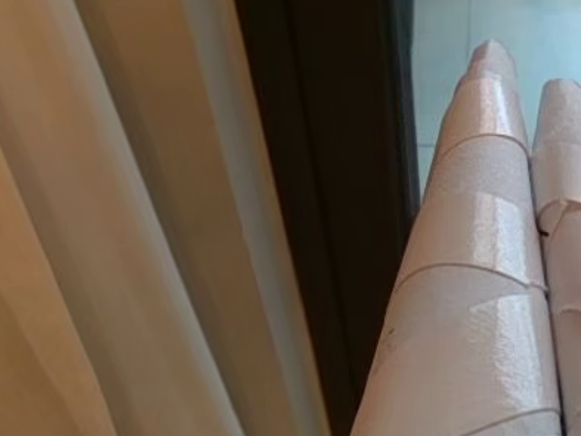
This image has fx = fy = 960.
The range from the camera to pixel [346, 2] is 64.1 cm.
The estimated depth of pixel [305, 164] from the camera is 75.3 cm.
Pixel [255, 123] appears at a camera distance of 70.8 cm.
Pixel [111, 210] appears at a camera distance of 54.9 cm.
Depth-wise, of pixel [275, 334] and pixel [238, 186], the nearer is pixel [238, 186].
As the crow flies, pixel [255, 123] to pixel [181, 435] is 23.1 cm.
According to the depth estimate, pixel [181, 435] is 71.3 cm from the camera.
